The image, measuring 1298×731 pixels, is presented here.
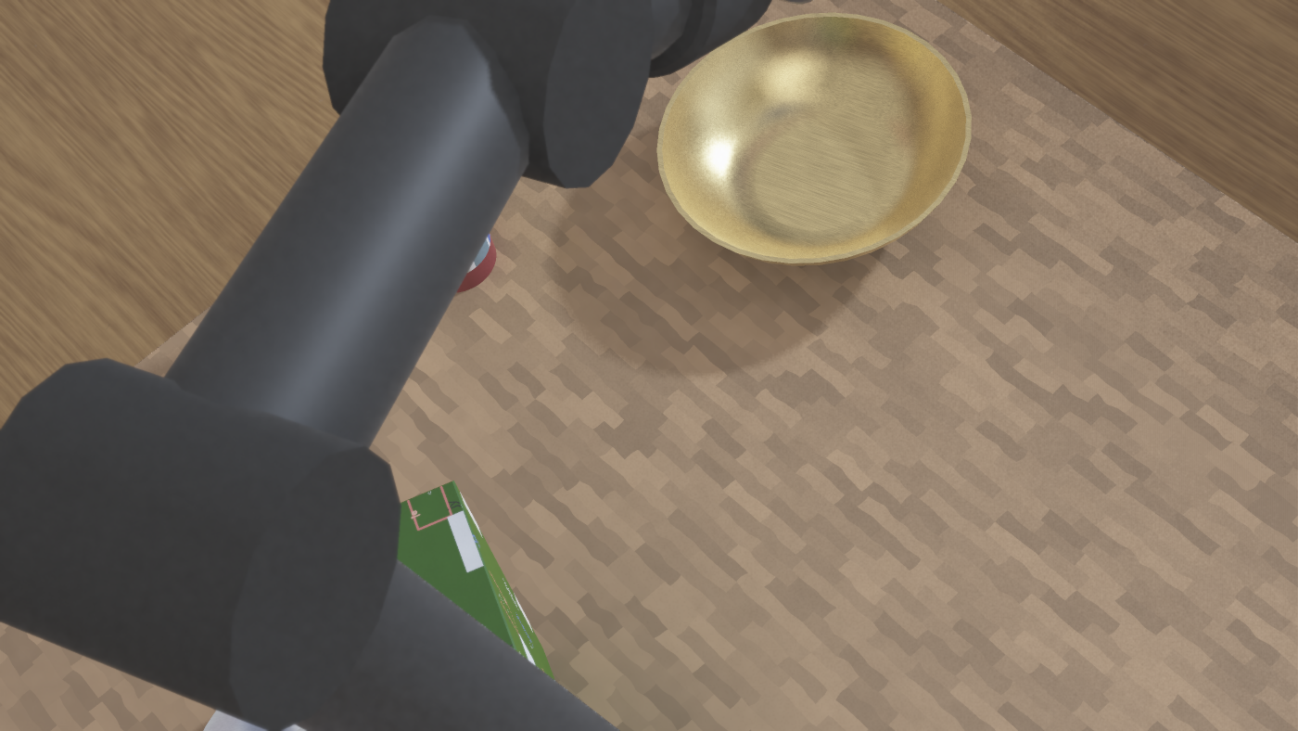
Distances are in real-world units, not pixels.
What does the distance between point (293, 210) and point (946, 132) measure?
68.6 cm

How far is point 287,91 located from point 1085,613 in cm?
145.5

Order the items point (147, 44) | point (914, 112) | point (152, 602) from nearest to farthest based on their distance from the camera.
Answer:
point (152, 602)
point (914, 112)
point (147, 44)

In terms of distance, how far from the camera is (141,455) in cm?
47.0

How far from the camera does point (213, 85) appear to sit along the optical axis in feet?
7.586

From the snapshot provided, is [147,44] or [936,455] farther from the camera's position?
[147,44]

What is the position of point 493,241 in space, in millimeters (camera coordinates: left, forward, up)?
(90, 1222, 72)

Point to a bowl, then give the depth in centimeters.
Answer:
(814, 138), 121.5 centimeters

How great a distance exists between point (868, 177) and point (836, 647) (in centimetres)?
28.8

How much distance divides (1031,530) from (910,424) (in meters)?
0.088

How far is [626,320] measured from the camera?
117.6 centimetres

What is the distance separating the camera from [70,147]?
2302mm

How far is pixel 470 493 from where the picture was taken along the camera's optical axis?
3.721 feet

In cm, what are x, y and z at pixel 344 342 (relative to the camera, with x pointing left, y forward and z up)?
(7.5, 51.6, 0.6)

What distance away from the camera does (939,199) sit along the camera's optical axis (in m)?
1.127

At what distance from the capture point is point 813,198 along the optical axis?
1.192 meters

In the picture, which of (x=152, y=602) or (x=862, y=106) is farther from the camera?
(x=862, y=106)

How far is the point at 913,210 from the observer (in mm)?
1159
